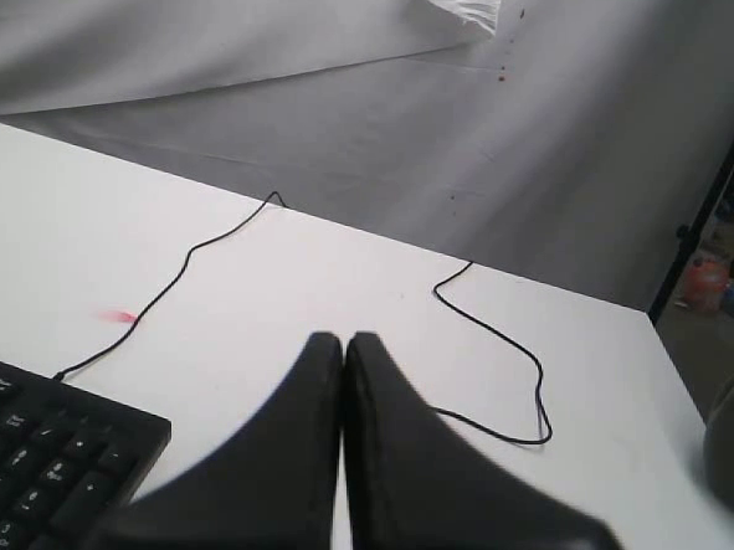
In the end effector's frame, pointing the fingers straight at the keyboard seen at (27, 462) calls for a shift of 151 mm to the left and 136 mm down.
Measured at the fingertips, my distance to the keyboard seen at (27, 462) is 251 mm.
